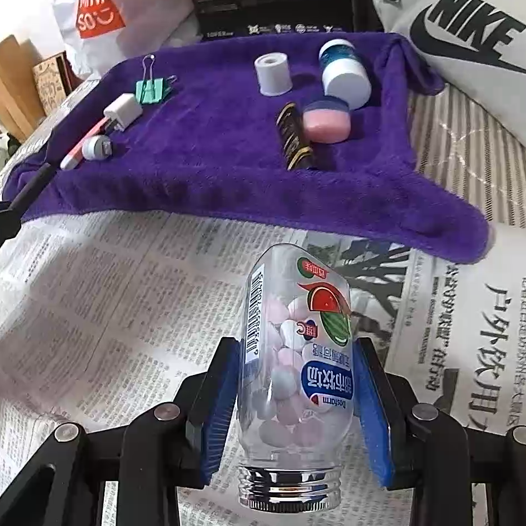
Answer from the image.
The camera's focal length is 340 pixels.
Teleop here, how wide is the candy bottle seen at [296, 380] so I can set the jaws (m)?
0.035 metres
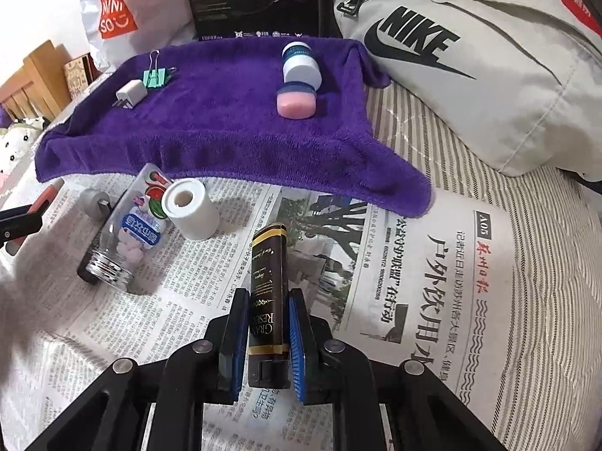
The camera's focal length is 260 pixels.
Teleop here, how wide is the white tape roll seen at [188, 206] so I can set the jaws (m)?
0.025 metres
